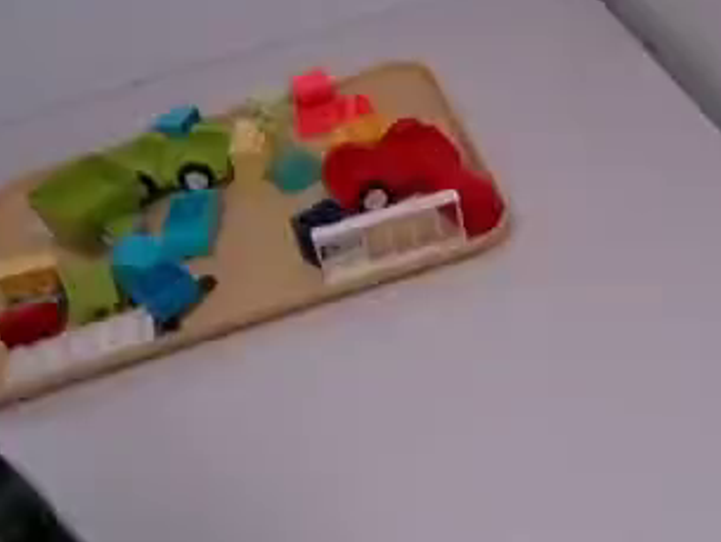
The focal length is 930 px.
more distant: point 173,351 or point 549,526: Point 173,351
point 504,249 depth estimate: 604 millimetres
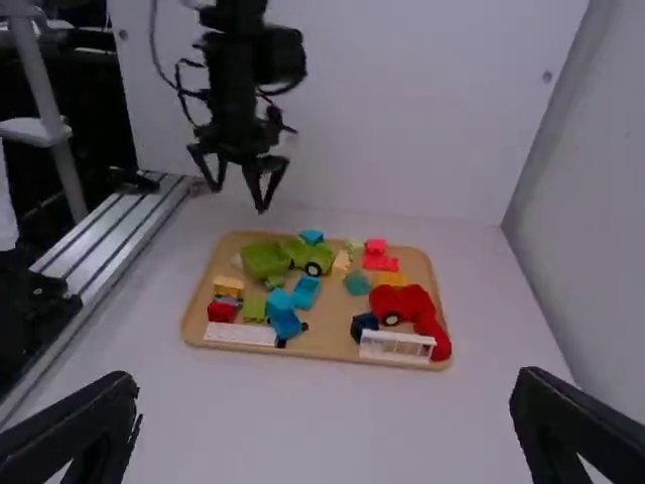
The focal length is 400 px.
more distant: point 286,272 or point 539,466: Point 286,272
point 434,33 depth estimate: 648 millimetres
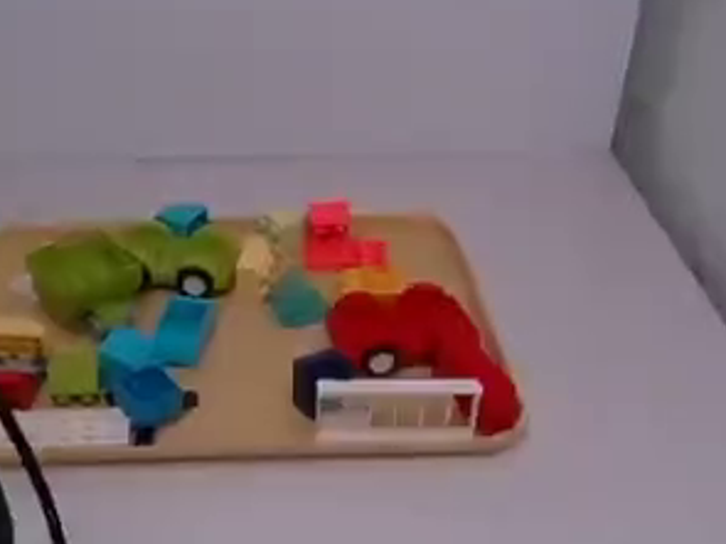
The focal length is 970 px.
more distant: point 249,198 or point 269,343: Point 249,198
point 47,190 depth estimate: 840 millimetres
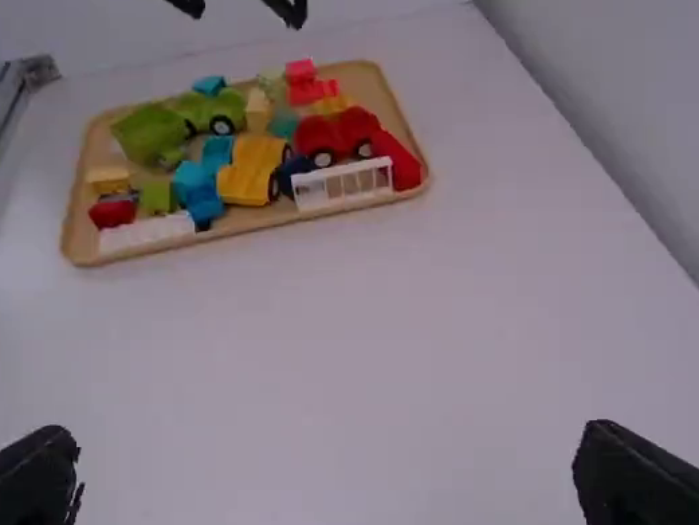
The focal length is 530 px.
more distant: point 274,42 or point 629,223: Point 274,42
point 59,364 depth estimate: 431 millimetres
